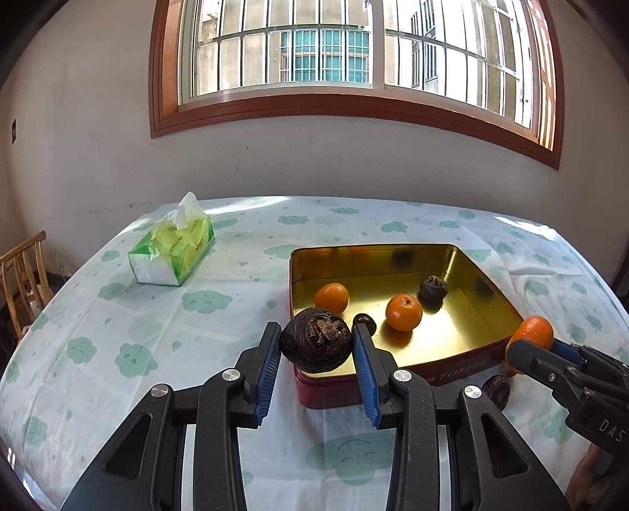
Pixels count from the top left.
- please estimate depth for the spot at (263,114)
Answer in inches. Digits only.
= 22.9
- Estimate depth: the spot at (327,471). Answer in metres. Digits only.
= 0.128
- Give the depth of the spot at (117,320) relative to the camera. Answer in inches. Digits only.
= 9.2
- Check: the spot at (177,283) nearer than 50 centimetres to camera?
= Yes.
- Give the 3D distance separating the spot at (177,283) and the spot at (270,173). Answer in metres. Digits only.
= 0.496
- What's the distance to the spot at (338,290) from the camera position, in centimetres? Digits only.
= 25.3
